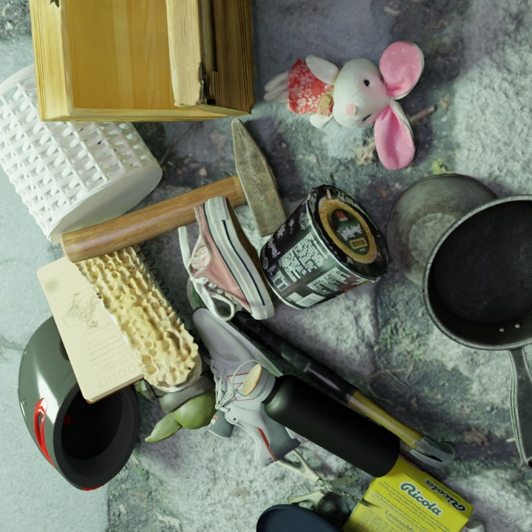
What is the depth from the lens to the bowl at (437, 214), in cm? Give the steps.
Edges: (474, 178), (397, 267)
Real size across the line of sight ≈ 13.9 cm
Apparent size = √((474 − 397)² + (267 − 178)²) = 118 px
Focal length ≈ 680 px
Depth = focal length × real size / apparent size = 680 × 13.9 / 118 = 80.1 cm
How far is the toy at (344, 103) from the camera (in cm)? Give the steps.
Edges: (265, 84), (416, 84)
Real size across the line of sight ≈ 18.0 cm
Apparent size = 416 − 265 = 151 px
Depth = focal length × real size / apparent size = 680 × 18.0 / 151 = 81.1 cm
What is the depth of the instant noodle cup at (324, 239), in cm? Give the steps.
Edges: (263, 273), (377, 226)
Real size across the line of sight ≈ 15.4 cm
Apparent size = √((377 − 263)² + (273 − 226)²) = 123 px
Depth = focal length × real size / apparent size = 680 × 15.4 / 123 = 85.1 cm
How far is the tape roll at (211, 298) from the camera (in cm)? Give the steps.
Edges: (188, 277), (244, 310)
Real size across the line of sight ≈ 9.3 cm
Apparent size = √((244 − 188)² + (310 − 277)²) = 65 px
Depth = focal length × real size / apparent size = 680 × 9.3 / 65 = 97.3 cm
